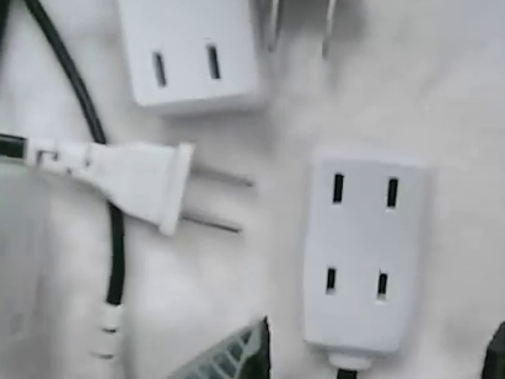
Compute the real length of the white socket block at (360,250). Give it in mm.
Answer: Probably 49 mm.
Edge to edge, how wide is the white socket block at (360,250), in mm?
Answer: 28 mm wide.
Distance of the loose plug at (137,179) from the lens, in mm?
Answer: Depth: 129 mm.
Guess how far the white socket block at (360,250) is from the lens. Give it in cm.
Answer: The depth is 13.4 cm.
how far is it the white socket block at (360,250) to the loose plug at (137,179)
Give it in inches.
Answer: approx 2.2 in
